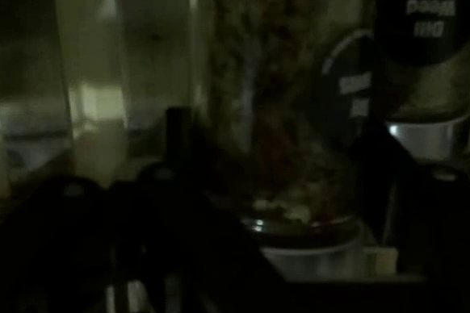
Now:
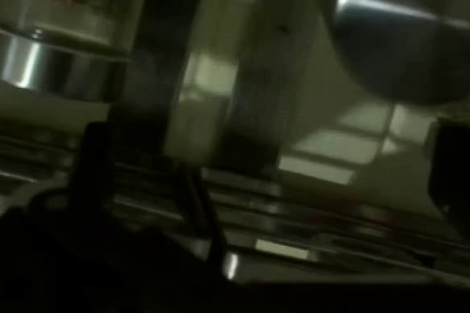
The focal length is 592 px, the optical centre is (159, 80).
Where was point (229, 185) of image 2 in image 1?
hidden
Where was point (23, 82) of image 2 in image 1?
out of view
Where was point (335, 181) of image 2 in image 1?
hidden
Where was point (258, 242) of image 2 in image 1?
hidden
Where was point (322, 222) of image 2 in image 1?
hidden
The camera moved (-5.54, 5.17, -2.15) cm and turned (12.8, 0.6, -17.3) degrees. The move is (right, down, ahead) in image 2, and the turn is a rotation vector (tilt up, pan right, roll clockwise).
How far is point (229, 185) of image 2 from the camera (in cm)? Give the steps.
In image 1: hidden, so can't triangulate
Estimated depth ≈ 23.4 cm
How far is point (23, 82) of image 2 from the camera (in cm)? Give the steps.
In image 1: out of view, so can't triangulate
Estimated depth ≈ 16.0 cm
